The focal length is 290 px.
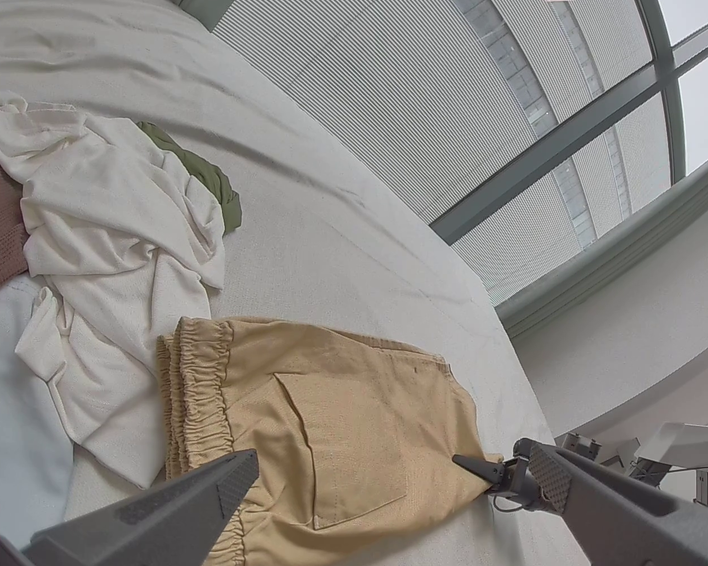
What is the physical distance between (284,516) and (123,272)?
18.5 centimetres

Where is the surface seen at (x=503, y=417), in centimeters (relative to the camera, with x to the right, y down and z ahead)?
(35.1, 31.8, 58.8)

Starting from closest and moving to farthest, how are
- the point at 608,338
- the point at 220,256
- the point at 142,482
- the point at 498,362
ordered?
the point at 142,482 < the point at 220,256 < the point at 498,362 < the point at 608,338

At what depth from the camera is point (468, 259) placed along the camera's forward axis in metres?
1.550

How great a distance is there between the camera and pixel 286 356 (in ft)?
0.717

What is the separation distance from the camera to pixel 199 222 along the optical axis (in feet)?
0.801

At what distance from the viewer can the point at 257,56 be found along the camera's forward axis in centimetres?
89.7

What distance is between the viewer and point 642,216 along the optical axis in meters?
1.242

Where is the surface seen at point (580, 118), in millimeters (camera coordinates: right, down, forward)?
(1065, -831, 1056)

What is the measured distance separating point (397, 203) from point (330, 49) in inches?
25.27

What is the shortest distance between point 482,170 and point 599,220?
871 millimetres

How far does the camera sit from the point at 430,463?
0.912 feet

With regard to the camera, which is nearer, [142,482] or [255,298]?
[142,482]

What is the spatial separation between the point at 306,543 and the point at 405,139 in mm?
1325

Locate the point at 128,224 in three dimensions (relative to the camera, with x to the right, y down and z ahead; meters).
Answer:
(-0.154, -0.041, 0.172)

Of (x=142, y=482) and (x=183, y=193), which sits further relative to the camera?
(x=183, y=193)

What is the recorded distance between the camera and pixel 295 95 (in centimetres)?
101.0

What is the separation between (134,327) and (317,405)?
0.140 metres

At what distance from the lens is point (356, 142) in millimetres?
1167

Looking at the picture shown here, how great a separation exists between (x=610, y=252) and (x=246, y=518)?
2099 millimetres

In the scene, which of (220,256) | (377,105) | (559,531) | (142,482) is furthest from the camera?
(377,105)

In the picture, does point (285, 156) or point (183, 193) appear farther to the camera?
point (285, 156)

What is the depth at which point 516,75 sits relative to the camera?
981mm
